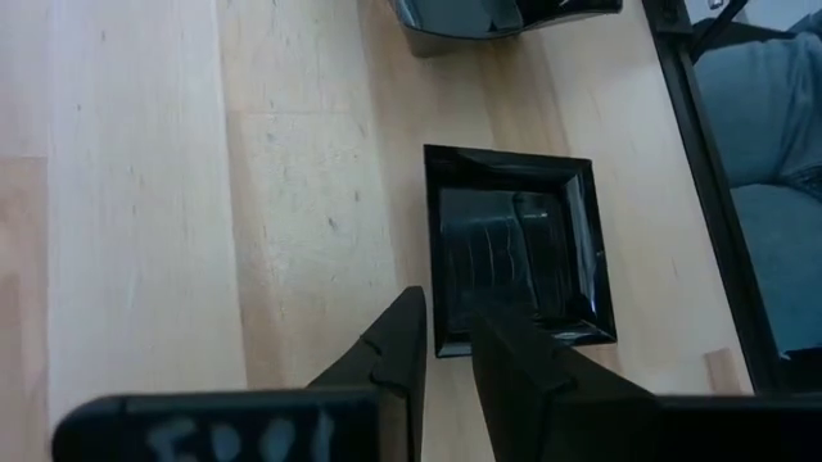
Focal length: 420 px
- the square mini plate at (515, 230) L/R of the gripper: Right
- tool tip to the square mini plate along axis: 0.033 m
